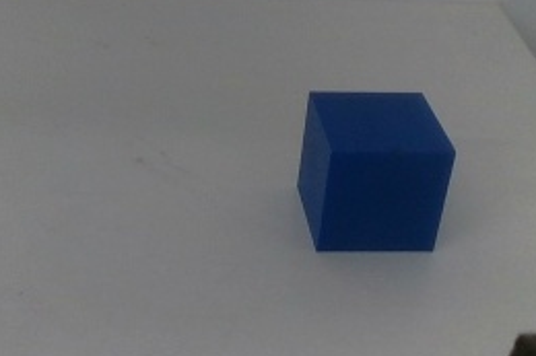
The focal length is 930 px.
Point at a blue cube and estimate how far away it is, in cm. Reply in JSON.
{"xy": [372, 171], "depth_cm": 38.1}
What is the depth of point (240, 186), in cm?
44.7
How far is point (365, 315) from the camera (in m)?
0.376
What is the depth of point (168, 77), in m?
0.533
